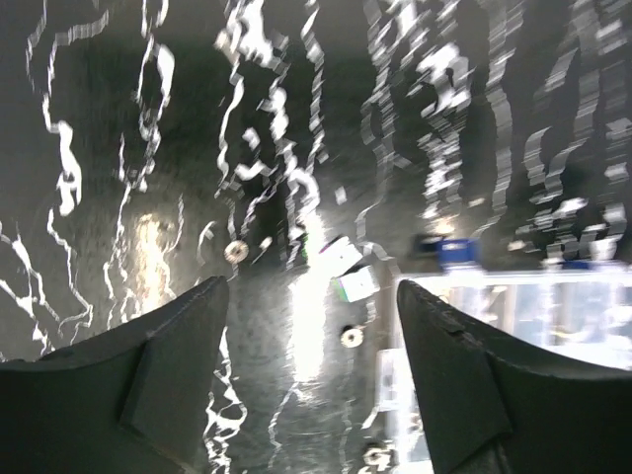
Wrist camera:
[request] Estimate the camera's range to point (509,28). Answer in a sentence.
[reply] In this image, the depth of point (509,28) is roughly 26.7cm.
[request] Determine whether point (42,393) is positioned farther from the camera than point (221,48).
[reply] no
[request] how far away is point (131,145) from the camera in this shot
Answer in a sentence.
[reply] In this image, the depth of point (131,145) is roughly 23.2cm.
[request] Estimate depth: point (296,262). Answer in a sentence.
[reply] The distance from the camera to point (296,262) comes out to 26.0cm.
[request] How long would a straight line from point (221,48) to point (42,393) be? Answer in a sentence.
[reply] The distance of point (221,48) from point (42,393) is about 23.1cm.
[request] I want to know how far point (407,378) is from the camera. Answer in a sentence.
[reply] The distance between the lens and point (407,378) is 24.4cm.
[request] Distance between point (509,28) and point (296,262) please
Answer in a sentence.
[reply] Measured point to point, point (509,28) and point (296,262) are 22.1cm apart.
